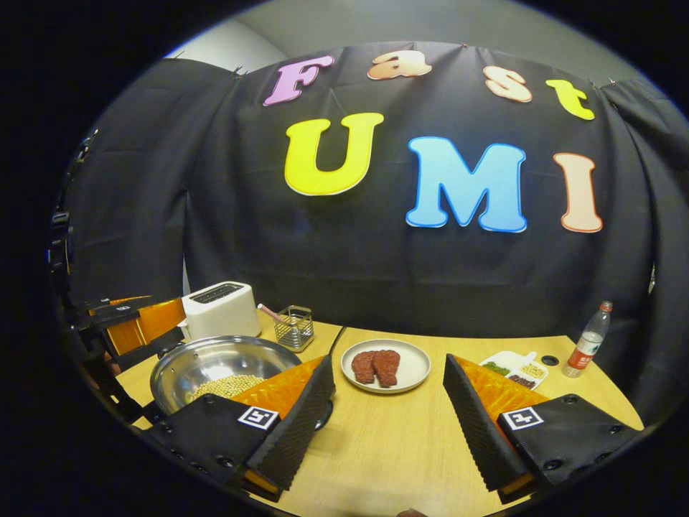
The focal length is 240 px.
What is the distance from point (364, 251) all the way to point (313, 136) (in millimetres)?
471

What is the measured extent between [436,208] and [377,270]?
26.6cm

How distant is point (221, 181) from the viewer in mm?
767

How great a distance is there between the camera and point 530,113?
43.0 cm

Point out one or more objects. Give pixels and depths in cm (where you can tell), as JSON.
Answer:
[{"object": "wire holder", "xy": [292, 324]}, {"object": "divided dish", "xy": [518, 366], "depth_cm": 36.8}, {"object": "wooden table", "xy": [396, 445]}, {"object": "white toaster", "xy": [220, 309], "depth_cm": 45.3}, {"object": "pot", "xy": [217, 359], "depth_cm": 36.8}, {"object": "bottle", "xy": [587, 339]}]

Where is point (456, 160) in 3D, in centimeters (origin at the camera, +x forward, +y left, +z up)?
(55.0, -30.8, 32.7)

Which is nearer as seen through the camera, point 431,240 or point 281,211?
point 431,240

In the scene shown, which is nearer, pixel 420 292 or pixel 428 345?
pixel 428 345

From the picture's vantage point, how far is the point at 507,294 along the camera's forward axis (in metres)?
0.55

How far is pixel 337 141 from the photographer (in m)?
0.66

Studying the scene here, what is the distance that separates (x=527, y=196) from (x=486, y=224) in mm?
173

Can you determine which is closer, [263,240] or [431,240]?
[431,240]

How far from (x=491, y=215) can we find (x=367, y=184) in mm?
374

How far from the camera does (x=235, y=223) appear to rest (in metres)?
0.78

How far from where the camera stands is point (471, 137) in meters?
0.53

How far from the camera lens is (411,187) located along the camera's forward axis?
611mm

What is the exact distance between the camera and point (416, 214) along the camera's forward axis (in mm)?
613

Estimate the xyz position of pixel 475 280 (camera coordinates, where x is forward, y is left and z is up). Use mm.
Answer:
(580, -373, -71)
